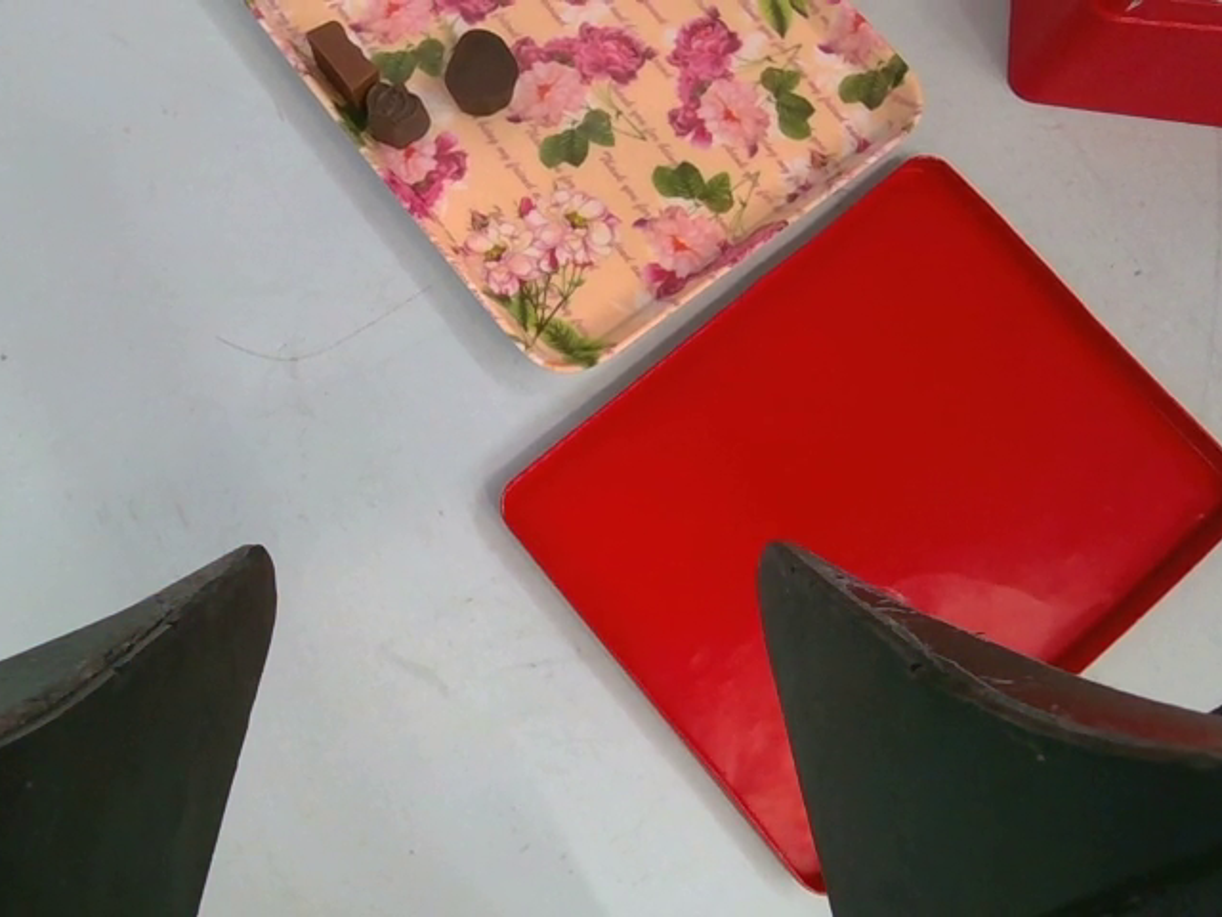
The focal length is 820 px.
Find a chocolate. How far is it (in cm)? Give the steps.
Pixel: (484, 71)
Edges: (449, 62), (514, 84)
Span in the image = sqrt((514 - 449)**2 + (84 - 62)**2) = 69 px
Actual span ~ 3.0 cm
Distance = focal length * actual span / span in the image = 820 * 3.0 / 69 = 35.7 cm
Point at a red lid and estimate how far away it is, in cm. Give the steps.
Pixel: (900, 419)
Edges: (649, 696), (1098, 325)
Span in the image = sqrt((1098 - 649)**2 + (696 - 325)**2) = 582 px
Actual span ~ 24.9 cm
Distance = focal length * actual span / span in the image = 820 * 24.9 / 582 = 35.1 cm
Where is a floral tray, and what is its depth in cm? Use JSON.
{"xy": [697, 113], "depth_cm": 36.6}
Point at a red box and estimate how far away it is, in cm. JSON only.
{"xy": [1203, 62], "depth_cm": 32.9}
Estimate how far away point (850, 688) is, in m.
0.108
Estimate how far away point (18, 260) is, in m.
0.359
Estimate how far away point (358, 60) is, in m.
0.352
